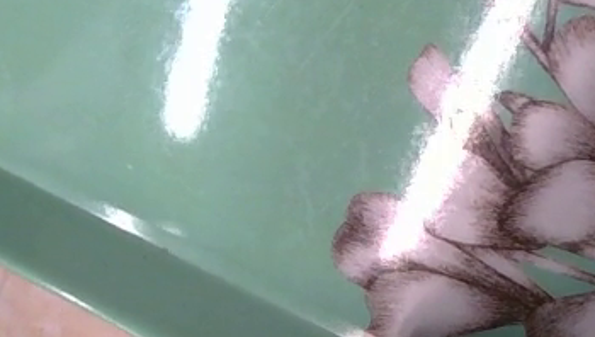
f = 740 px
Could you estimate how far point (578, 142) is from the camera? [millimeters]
122 mm

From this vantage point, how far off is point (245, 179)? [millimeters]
154 mm

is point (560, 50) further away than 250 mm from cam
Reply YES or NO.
NO

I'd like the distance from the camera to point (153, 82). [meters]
0.157 m

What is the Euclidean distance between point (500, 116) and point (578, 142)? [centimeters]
1.4 cm

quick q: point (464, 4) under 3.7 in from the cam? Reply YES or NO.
NO

